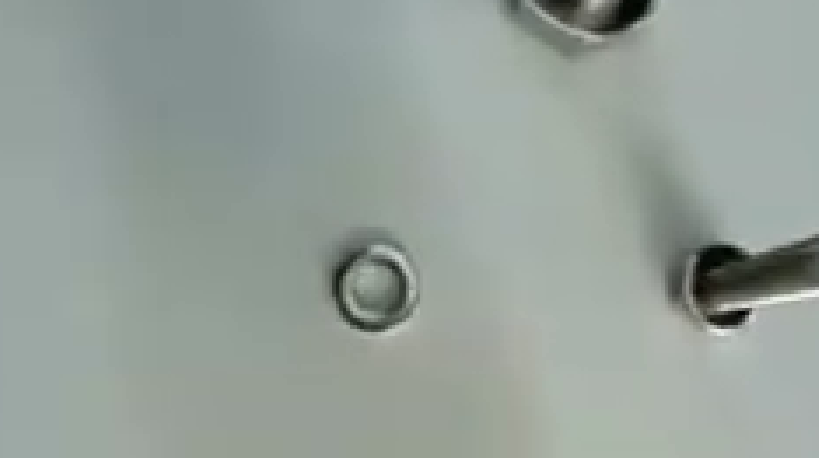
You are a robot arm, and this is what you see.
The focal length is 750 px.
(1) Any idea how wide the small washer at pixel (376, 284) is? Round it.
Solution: roughly 2 cm
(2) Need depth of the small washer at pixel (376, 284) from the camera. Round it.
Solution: roughly 16 cm
